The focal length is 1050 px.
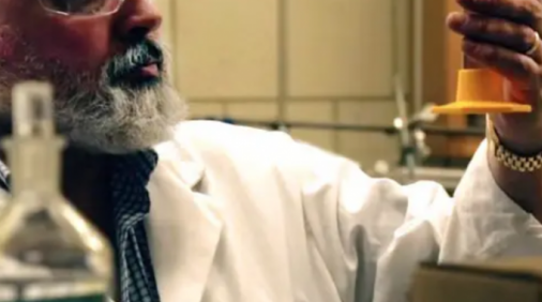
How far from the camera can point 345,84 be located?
7.54ft

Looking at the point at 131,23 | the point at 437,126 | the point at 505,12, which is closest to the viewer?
the point at 505,12

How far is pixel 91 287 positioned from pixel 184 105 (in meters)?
0.82

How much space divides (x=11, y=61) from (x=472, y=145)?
0.98m

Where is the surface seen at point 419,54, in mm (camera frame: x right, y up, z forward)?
(314, 206, 2245)

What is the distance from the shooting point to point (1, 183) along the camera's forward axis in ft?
4.29

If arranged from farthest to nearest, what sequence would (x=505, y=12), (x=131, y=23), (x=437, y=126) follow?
(x=437, y=126), (x=131, y=23), (x=505, y=12)

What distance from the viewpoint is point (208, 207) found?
56.6 inches

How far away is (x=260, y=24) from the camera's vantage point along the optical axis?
2.25 metres

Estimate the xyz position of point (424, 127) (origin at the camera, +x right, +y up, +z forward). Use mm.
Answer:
(295, 44, 2035)

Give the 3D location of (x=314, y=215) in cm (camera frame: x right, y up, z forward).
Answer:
(6, -9, 146)

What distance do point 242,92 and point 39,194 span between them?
5.50 ft

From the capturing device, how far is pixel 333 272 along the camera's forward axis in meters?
1.44

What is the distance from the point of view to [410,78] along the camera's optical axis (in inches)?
90.8

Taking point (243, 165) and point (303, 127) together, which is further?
point (303, 127)

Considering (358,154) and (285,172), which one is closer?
(285,172)

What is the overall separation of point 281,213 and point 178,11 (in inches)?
34.5

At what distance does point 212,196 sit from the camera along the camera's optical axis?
147 cm

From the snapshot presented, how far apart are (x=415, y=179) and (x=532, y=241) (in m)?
0.75

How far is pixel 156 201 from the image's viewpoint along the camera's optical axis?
1416 millimetres

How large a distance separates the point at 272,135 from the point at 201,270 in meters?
0.31

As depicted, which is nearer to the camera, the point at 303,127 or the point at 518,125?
the point at 518,125

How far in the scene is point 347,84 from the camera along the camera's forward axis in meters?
2.30
